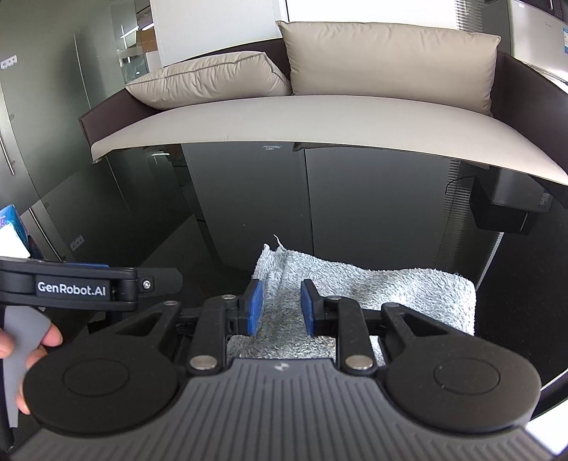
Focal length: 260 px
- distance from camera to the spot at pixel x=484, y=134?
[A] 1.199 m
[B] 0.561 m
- [B]
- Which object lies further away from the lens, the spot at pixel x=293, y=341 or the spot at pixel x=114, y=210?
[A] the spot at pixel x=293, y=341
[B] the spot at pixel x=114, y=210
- [B]
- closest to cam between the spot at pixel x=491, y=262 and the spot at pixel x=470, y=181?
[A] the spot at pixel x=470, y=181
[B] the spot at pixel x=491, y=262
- [B]
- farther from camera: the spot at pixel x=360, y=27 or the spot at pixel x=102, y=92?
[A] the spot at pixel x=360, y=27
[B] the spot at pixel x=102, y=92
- [B]
